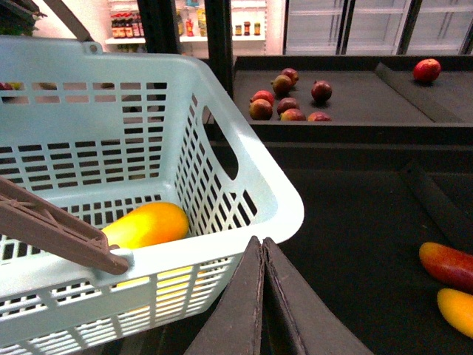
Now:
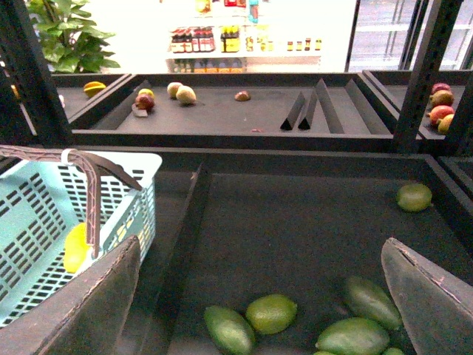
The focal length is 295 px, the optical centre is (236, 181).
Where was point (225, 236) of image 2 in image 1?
hidden
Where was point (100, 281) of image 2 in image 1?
on the gripper
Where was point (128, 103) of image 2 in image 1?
hidden
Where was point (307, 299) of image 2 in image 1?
hidden
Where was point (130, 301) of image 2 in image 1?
on the gripper
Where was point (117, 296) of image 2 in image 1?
on the gripper
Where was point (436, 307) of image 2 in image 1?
on the gripper
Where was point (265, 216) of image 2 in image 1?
hidden
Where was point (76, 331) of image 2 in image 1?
on the gripper
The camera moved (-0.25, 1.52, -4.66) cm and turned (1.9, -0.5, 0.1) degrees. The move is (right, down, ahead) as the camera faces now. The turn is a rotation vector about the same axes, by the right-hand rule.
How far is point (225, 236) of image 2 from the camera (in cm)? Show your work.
In image 1: hidden, so can't triangulate
Estimated depth ≈ 67.9 cm
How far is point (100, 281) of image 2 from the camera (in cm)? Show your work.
In image 1: it moves with the camera, so can't triangulate
Estimated depth ≈ 7.5 cm
